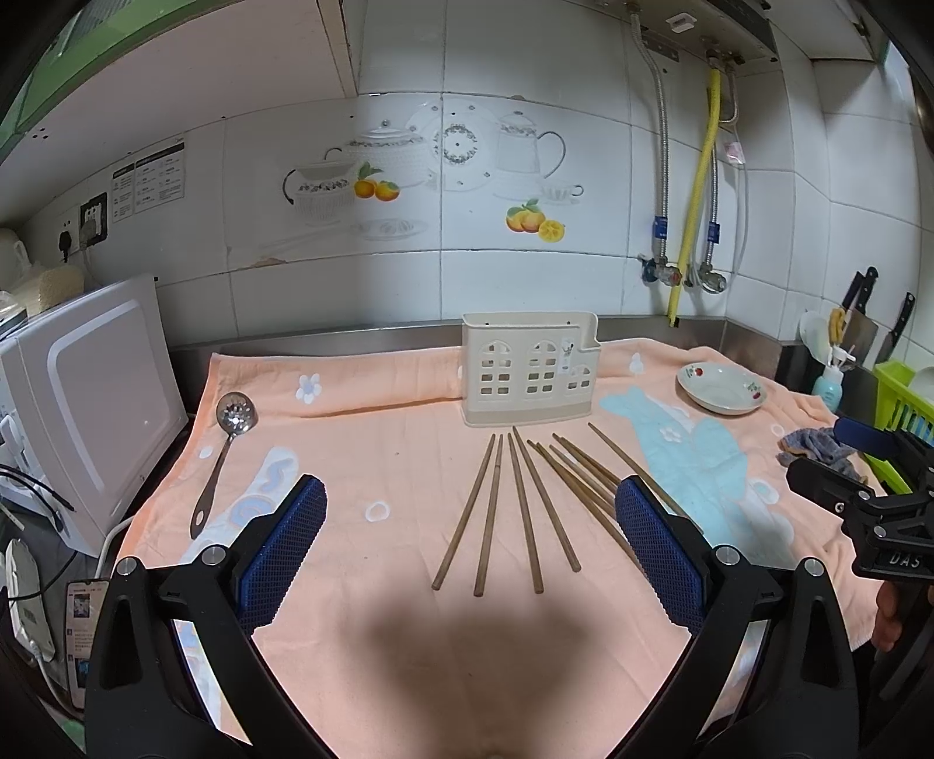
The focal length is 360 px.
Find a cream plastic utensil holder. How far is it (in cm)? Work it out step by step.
Location: (530, 365)
Edge pixels: (530, 312), (531, 423)
Apparent span = √((531 − 530)² + (423 − 312)²) = 111 px
Actual span ≈ 15.5 cm
Distance from the camera = focal length × actual span / apparent span = 360 × 15.5 / 111 = 50.3 cm
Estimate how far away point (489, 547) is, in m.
0.30
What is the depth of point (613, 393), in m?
0.58
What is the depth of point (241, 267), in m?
0.44
